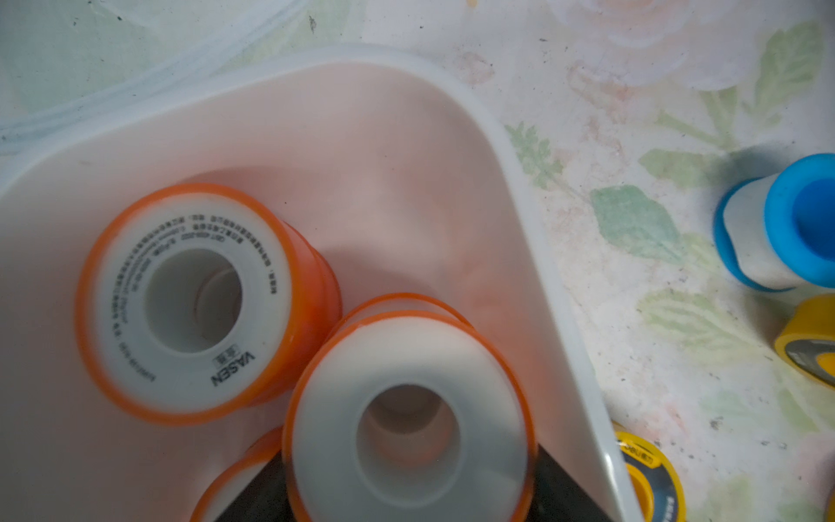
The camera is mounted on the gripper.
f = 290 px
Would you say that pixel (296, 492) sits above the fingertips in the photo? No.
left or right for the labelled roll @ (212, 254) The answer is left.
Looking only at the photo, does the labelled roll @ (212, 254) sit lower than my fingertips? No.
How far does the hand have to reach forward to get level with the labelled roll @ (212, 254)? Around 2.4 centimetres to go.
